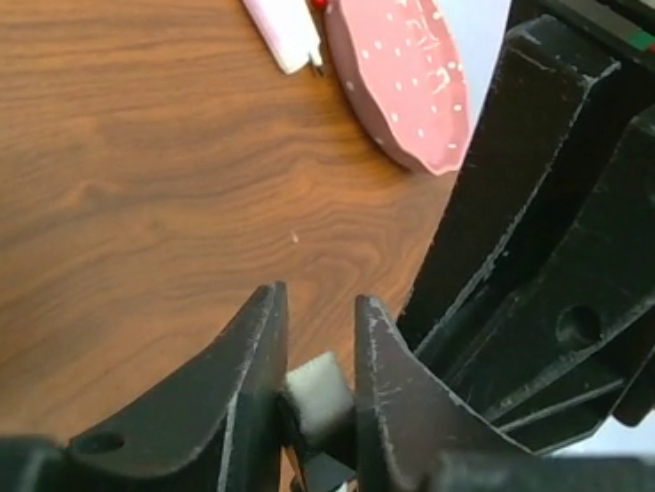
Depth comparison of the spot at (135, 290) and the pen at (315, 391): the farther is the spot at (135, 290).
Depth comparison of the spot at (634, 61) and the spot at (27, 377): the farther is the spot at (27, 377).
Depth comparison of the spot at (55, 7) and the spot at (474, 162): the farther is the spot at (55, 7).
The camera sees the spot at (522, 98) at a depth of 13 cm.
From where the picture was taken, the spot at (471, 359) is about 14 cm away.
